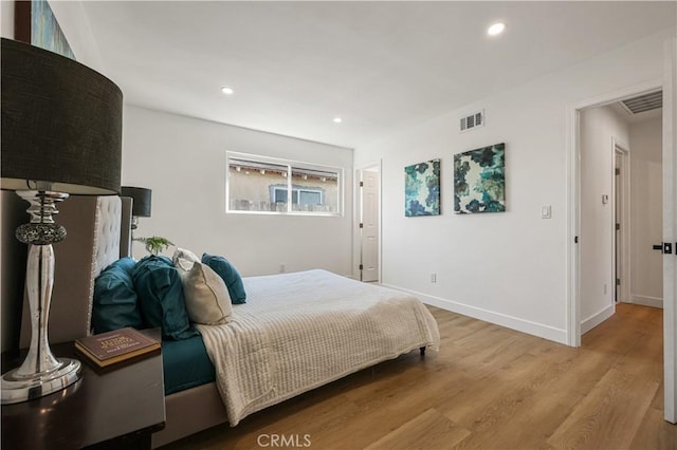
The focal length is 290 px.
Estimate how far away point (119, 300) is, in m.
1.35
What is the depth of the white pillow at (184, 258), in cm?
207.0
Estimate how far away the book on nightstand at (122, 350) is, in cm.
99.6
